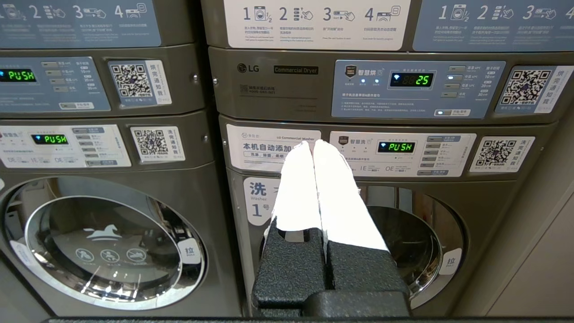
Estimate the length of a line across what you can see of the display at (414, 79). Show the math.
Actual size ≈ 7.0 cm
Edges: (391, 79), (432, 80)
Apparent size = √((432 - 391)² + (80 - 79)²) = 41 px
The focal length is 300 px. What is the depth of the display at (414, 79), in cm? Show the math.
Distance from the camera = focal length × actual size / apparent size = 300 × 7.0 / 41 = 51.2 cm
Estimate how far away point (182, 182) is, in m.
0.694
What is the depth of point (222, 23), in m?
0.481
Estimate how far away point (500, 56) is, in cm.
48.0
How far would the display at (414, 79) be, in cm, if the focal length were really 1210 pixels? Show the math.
Distance from the camera = focal length × actual size / apparent size = 1210 × 7.0 / 41 = 206.6 cm
